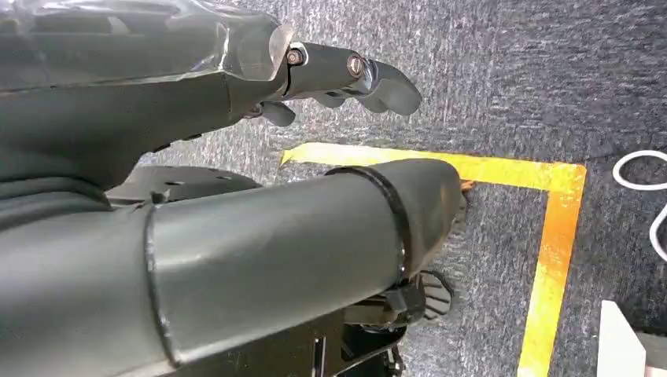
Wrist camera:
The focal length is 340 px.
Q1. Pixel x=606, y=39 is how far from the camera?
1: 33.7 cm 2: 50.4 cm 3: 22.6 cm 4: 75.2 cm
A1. 2: 50.4 cm

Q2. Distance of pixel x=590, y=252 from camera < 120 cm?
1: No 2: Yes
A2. 2: Yes

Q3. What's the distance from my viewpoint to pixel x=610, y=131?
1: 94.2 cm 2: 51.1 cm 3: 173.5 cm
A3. 2: 51.1 cm

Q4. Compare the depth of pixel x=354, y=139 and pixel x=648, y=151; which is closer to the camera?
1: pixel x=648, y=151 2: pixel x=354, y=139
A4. 1: pixel x=648, y=151

